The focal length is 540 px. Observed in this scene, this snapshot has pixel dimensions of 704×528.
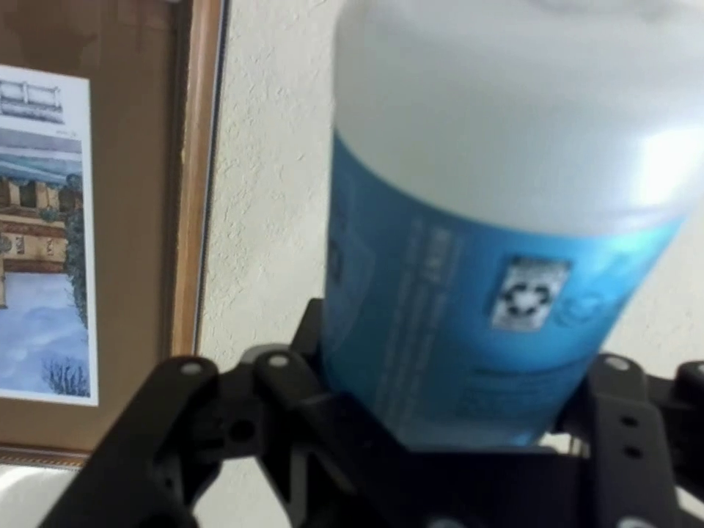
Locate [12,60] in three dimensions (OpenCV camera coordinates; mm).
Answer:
(-266, -160, 403)

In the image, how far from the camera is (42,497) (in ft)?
2.162

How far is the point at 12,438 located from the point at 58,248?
10.56 inches

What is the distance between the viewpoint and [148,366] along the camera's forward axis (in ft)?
1.830

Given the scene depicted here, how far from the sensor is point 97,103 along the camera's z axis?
425 mm

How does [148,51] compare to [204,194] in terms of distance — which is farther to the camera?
[204,194]

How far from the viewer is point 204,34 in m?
0.402

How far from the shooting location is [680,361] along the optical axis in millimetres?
639

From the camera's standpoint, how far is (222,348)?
573 mm

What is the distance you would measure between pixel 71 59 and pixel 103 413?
38.0 centimetres

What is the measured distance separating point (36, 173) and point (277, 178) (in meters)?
0.210

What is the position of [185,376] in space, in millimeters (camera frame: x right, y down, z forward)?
(-36, 24, 113)

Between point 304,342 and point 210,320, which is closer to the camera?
point 304,342

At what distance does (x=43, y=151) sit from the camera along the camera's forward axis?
0.439m

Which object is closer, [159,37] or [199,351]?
[159,37]

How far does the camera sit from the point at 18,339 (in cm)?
52.8

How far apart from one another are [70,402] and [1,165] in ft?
0.898
